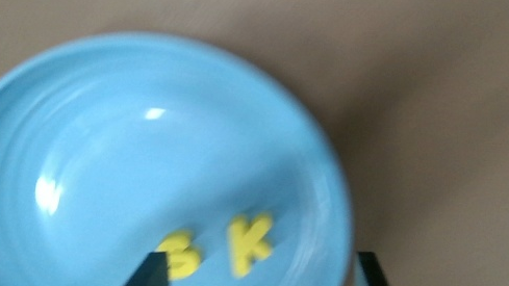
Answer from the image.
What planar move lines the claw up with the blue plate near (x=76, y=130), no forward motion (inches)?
Shift it 3.8 inches left and 2.0 inches up.
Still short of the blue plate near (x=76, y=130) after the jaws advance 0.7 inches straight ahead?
Yes.
